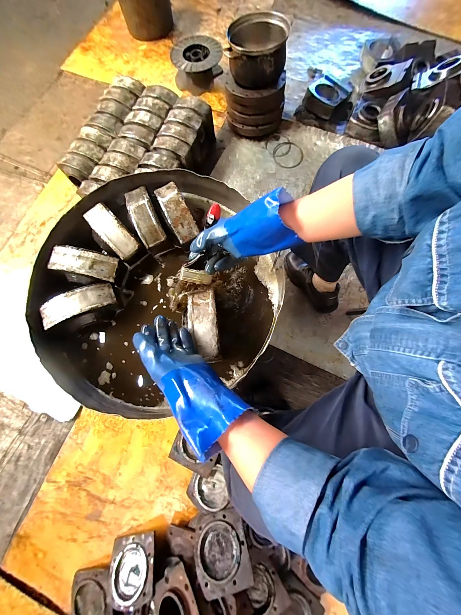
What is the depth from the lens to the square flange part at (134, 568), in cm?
76.8
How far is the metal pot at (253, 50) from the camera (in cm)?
89.1
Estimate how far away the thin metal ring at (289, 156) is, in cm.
105.8
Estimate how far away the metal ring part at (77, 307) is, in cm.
50.7
